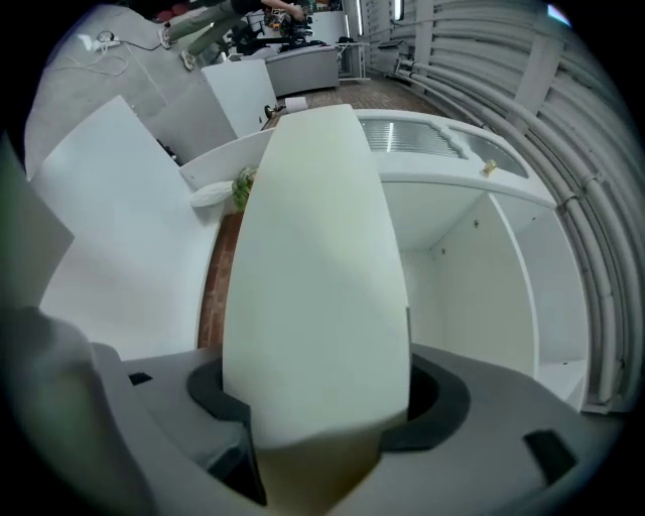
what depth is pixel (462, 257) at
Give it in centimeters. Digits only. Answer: 26.1
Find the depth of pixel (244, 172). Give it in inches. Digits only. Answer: 17.3
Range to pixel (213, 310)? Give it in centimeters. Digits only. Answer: 47.9
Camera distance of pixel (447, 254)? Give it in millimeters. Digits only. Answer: 312
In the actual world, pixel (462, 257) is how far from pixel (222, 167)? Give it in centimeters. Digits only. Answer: 75.6
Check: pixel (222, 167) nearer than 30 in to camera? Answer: Yes.
